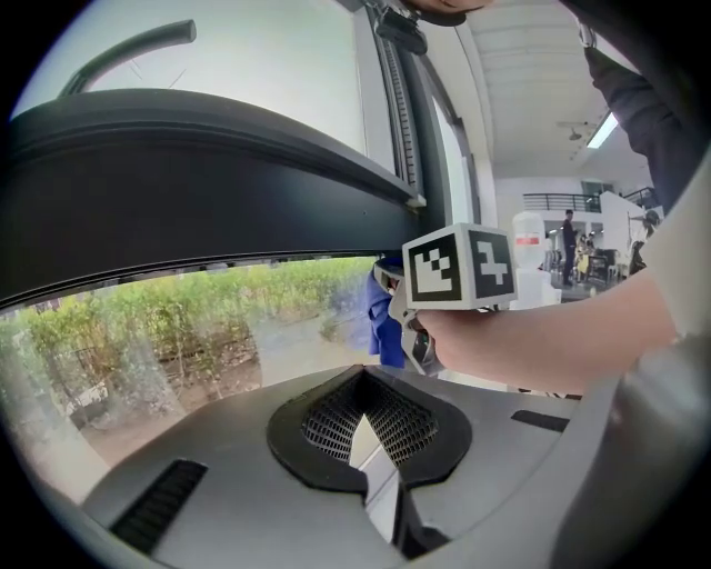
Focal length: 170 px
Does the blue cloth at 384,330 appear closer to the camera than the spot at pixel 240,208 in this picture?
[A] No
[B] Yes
A
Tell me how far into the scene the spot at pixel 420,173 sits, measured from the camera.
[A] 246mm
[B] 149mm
A
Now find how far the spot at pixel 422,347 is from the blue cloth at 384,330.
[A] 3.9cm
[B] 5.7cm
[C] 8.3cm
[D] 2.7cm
C
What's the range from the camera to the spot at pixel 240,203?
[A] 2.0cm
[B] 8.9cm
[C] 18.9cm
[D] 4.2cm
B
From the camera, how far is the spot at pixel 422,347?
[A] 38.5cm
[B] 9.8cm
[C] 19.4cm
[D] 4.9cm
C
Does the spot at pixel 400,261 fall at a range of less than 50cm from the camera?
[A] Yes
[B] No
A
